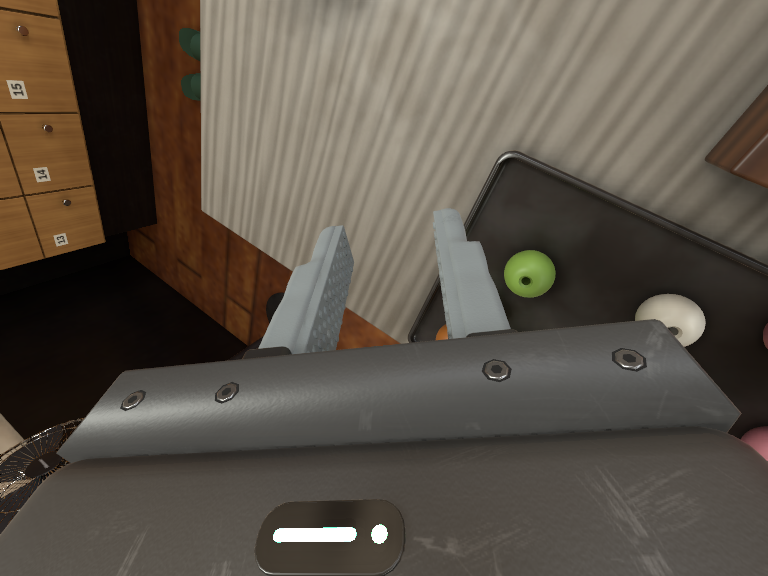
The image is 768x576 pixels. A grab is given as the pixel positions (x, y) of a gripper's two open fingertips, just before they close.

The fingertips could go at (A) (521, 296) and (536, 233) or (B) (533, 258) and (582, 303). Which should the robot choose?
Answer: A

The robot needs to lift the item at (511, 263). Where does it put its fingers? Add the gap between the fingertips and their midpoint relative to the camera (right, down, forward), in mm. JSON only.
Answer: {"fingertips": [[495, 254], [572, 280]], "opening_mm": 54, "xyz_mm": [105, -15, 243]}

